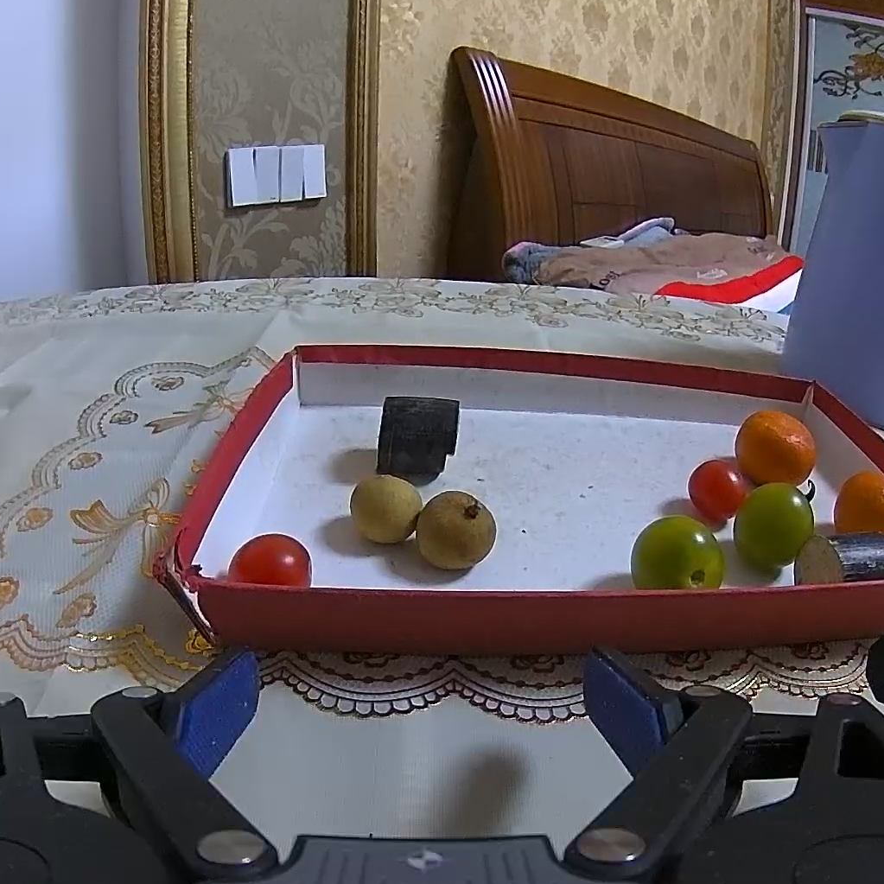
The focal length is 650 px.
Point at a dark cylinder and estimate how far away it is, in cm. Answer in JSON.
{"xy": [418, 436], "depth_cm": 27.3}
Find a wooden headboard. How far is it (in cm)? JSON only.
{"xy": [601, 177], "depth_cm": 135.7}
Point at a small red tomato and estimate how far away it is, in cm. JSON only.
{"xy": [715, 488], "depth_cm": 25.7}
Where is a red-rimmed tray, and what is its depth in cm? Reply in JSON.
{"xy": [601, 617], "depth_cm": 18.3}
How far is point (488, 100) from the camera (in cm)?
105.2
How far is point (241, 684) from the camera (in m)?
0.12
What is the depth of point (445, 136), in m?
1.12
